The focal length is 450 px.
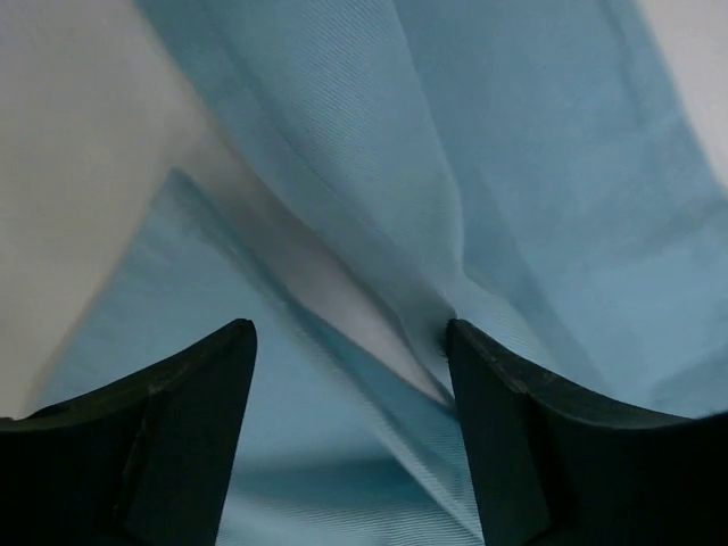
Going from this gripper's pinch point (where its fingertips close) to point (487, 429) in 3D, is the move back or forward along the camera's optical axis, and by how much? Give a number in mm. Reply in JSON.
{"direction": "back", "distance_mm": 59}

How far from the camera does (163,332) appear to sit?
0.699 ft

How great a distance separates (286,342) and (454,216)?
96 millimetres

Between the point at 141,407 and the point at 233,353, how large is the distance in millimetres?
46

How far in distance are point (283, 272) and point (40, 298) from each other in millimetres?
120

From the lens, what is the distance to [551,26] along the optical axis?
0.577ft

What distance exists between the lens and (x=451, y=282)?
0.623ft

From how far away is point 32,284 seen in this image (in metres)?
0.208

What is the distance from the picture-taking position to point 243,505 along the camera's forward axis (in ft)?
0.763

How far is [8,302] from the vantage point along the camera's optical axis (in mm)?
211

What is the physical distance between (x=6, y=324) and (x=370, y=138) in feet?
0.647

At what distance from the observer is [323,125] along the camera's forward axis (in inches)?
6.76

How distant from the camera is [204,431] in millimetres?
99

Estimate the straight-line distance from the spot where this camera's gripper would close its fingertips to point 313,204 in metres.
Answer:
0.062

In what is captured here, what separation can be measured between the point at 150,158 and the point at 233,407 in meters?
0.125

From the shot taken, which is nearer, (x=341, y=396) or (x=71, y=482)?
(x=71, y=482)

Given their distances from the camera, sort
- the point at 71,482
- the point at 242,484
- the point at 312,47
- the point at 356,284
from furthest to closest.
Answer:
the point at 242,484
the point at 356,284
the point at 312,47
the point at 71,482

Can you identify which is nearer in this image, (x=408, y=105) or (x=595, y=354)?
(x=408, y=105)

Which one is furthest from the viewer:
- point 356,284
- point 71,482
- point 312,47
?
point 356,284

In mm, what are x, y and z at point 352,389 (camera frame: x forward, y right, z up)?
(212, -7, -52)

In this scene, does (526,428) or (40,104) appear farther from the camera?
(40,104)

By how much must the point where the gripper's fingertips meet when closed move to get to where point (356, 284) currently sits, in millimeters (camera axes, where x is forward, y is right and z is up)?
(49, 1, 14)

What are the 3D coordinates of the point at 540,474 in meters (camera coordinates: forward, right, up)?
(0.063, 0.025, -0.028)

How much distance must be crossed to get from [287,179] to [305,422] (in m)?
0.122

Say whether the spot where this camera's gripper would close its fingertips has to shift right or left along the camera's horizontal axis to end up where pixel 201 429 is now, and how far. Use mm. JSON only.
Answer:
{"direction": "left", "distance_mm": 30}

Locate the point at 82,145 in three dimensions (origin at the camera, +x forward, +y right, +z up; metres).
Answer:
(0.189, -0.122, 0.058)

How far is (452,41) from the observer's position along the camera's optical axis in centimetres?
17.4
